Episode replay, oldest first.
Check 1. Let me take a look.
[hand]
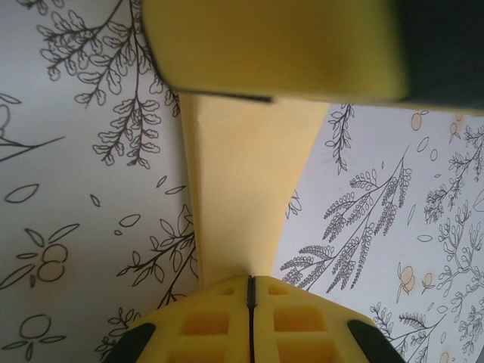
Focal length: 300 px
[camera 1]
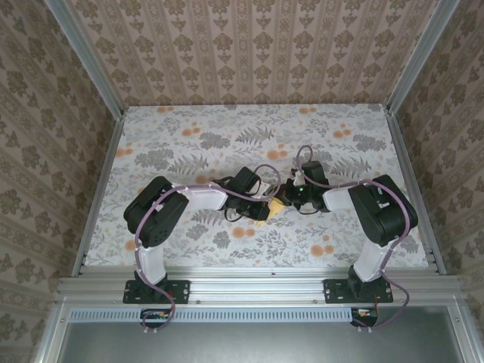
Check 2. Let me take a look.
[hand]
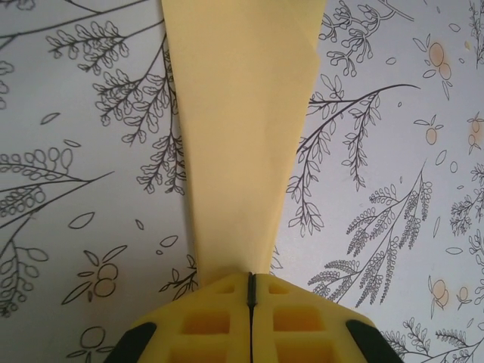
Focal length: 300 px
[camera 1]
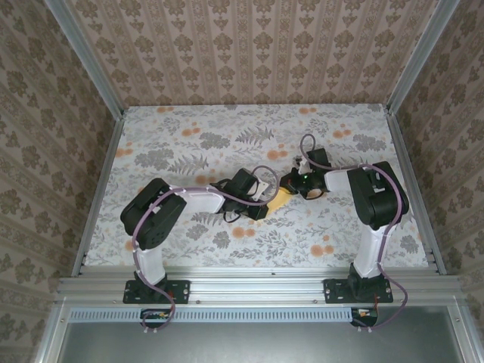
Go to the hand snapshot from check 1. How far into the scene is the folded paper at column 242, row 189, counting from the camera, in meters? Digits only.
0.091
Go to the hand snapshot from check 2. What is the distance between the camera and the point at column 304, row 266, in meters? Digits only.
0.106
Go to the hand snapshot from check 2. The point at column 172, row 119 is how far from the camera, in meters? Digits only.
0.088
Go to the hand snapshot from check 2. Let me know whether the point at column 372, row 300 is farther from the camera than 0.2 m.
No
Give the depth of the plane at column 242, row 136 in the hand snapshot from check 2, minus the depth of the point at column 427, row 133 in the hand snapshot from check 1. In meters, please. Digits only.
-0.047
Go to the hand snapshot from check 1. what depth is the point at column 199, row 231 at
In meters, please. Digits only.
0.084
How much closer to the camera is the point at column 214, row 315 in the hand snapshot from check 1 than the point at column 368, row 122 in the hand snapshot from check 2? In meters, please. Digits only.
0.053
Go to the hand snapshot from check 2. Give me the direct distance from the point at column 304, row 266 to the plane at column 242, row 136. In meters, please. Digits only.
0.052
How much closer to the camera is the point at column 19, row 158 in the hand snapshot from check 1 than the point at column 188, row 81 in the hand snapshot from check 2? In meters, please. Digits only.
0.026
